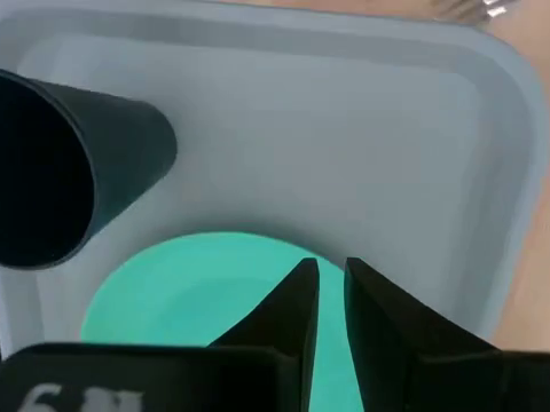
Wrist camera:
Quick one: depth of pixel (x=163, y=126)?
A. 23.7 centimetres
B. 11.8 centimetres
A
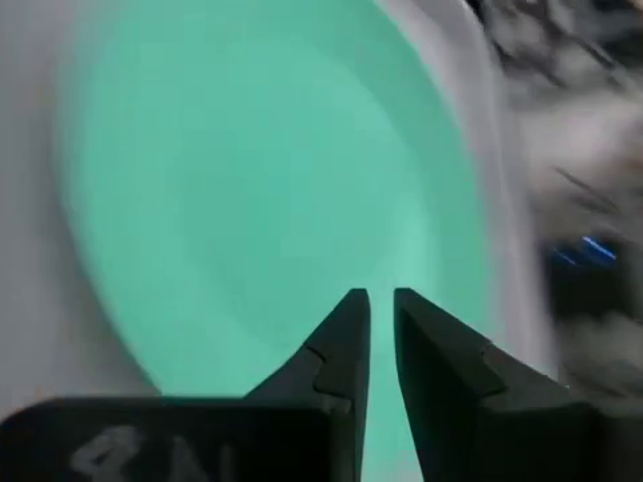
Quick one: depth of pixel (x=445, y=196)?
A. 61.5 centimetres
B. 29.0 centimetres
B
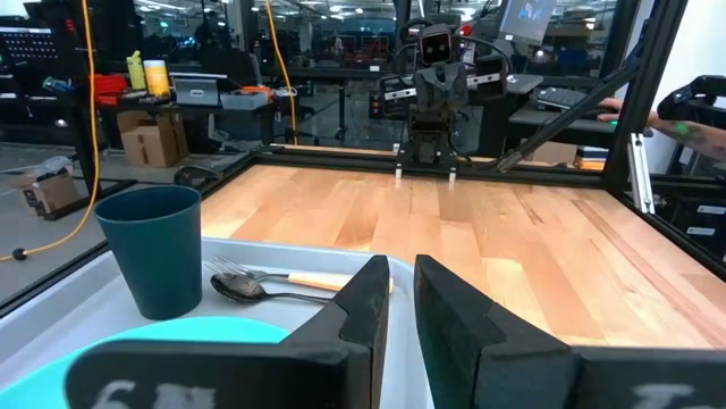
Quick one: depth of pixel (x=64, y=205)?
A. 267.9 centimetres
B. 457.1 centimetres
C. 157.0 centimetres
A
